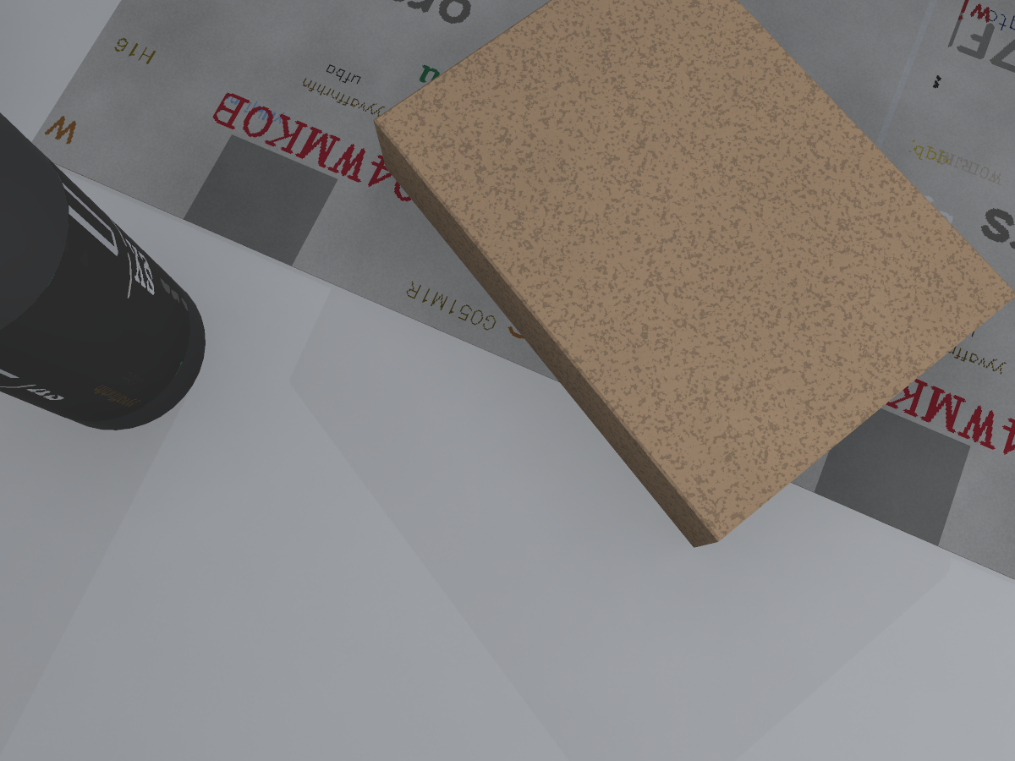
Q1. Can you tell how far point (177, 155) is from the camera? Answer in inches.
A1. Roughly 11.8 inches from the viewpoint.

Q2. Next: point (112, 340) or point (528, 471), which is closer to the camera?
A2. That would be point (112, 340).

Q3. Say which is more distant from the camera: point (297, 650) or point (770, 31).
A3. Point (770, 31) is farther.

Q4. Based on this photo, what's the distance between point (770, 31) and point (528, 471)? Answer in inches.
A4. I'd say 7.0 inches.

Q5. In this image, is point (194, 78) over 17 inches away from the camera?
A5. No.

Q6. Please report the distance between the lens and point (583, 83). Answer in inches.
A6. Close to 10.7 inches.

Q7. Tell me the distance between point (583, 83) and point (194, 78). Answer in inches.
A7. 5.4 inches

